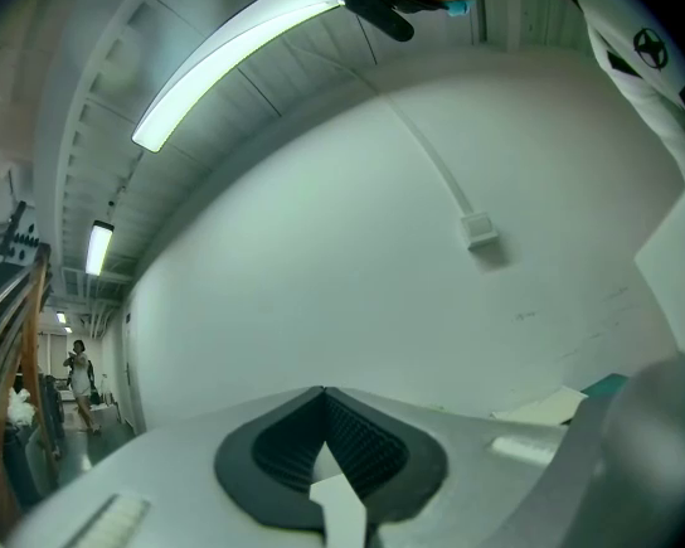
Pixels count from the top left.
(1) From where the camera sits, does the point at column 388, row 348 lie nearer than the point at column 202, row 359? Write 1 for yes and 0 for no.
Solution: 1
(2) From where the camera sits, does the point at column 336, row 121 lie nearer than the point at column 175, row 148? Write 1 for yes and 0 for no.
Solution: 1
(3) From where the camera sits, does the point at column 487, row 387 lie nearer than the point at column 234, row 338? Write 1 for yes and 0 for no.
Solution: 1
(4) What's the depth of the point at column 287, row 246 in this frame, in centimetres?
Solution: 74.4
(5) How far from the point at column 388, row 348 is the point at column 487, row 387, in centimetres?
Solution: 30.0
